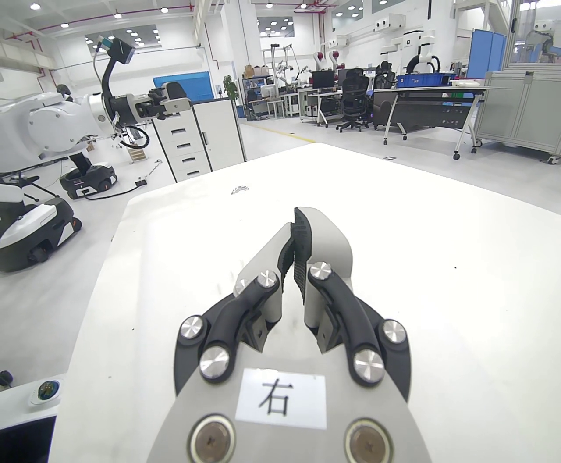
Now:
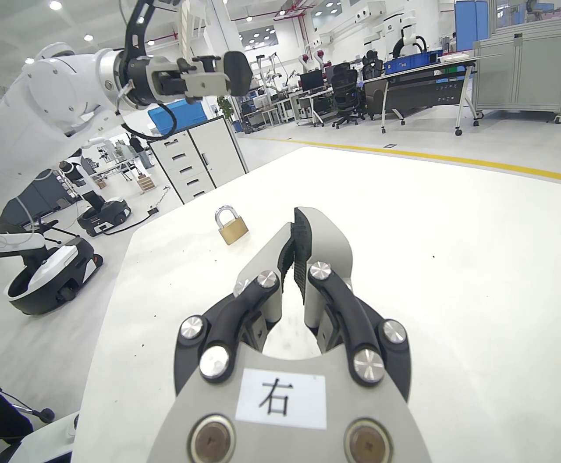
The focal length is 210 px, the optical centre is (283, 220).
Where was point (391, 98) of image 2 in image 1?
[397, 111]
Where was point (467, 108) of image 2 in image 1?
[468, 135]
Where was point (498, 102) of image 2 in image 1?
[498, 134]
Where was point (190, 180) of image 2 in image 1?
[186, 157]
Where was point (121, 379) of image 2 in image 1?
[118, 352]
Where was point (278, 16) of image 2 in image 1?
[299, 9]
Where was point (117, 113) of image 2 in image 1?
moved
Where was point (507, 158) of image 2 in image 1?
[498, 188]
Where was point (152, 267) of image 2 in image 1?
[153, 237]
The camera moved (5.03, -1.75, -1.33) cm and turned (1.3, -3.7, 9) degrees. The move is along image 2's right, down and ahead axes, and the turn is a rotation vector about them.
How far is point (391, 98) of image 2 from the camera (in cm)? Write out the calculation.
Same point in image 1: (397, 111)
Lens distortion: small
Corrected for the turn = (397, 111) rotated by (-1.3, 3.7, -9) degrees = (395, 95)
Disparity in x = 395 - 391 = 4 px, too small to triangulate
Depth by eye ~ 290.3 cm
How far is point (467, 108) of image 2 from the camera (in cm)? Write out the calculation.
Same point in image 1: (468, 135)
Lens distortion: too large to triangulate
Depth by eye ~ 277.9 cm
